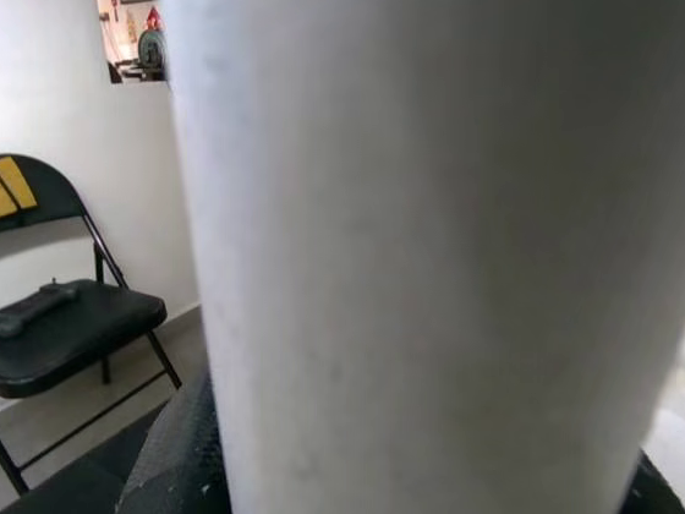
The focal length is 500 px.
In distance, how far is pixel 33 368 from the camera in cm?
95.4

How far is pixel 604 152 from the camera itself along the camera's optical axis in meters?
0.05

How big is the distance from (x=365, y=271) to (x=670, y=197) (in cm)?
3.5

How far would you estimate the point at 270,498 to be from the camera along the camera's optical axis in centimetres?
6.3

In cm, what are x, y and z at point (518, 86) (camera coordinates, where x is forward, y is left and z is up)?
(4.9, -1.7, 1.7)

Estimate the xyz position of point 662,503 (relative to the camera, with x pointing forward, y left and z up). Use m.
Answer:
(0.065, -0.041, -0.031)

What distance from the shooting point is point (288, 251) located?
5.6 centimetres

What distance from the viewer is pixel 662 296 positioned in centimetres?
5.9

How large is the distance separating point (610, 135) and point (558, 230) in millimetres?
11

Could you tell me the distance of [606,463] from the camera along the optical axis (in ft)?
0.21

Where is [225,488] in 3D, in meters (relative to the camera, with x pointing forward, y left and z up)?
(0.062, 0.015, -0.029)

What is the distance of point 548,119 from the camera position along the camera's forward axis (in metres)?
0.05

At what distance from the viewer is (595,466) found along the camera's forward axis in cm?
6.2

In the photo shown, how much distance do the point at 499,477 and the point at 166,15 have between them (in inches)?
2.67

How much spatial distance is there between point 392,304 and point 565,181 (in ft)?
0.07

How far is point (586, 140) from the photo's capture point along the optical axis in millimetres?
51

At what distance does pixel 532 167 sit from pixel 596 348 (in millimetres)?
23
